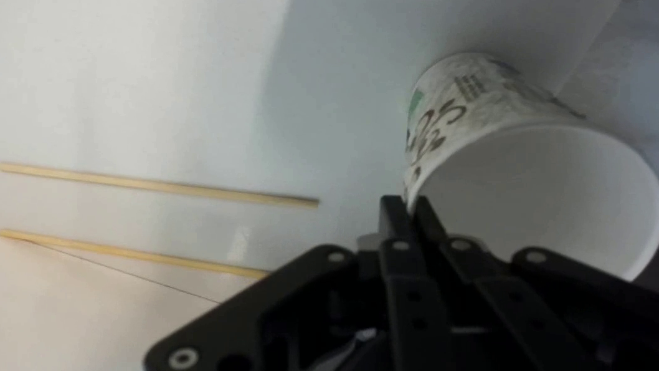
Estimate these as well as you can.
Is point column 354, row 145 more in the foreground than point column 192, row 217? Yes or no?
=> Yes
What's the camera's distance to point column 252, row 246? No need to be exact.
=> It's 33 cm away.
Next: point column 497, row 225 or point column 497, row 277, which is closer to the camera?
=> Point column 497, row 277 is nearer the lens.
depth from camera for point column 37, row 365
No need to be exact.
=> Point column 37, row 365 sits about 29 cm away.
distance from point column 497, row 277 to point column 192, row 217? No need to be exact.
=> 25 cm
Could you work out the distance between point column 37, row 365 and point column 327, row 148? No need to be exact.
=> It comes to 23 cm.
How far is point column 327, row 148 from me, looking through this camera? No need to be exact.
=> The depth is 28 cm.
